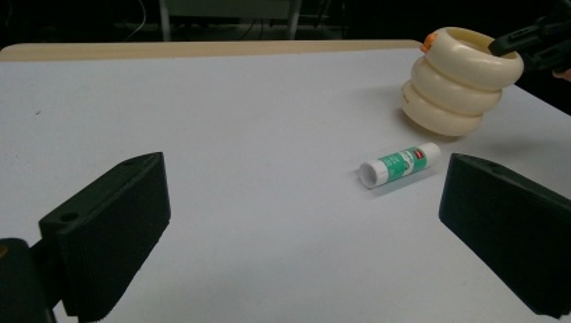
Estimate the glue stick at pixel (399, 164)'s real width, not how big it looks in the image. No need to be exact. 1 inch
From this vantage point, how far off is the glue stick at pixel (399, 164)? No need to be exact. 11 inches
